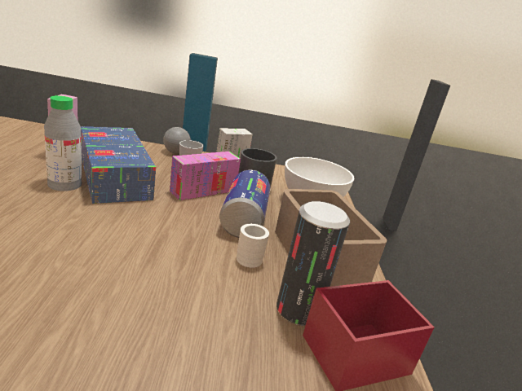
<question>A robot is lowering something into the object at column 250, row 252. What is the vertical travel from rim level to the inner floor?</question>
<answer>0.040 m</answer>
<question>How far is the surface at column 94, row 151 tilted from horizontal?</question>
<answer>0°</answer>
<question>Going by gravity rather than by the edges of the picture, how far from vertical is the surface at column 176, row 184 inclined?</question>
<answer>0°</answer>
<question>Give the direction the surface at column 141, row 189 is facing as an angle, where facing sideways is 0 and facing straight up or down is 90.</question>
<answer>0°</answer>
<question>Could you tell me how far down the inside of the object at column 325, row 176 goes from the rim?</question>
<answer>0.063 m</answer>
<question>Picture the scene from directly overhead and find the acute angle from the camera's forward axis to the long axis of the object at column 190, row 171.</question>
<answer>47°</answer>
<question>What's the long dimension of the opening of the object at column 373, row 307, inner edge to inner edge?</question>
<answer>0.086 m</answer>
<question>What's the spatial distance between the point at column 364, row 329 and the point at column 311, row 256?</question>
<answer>0.124 m</answer>
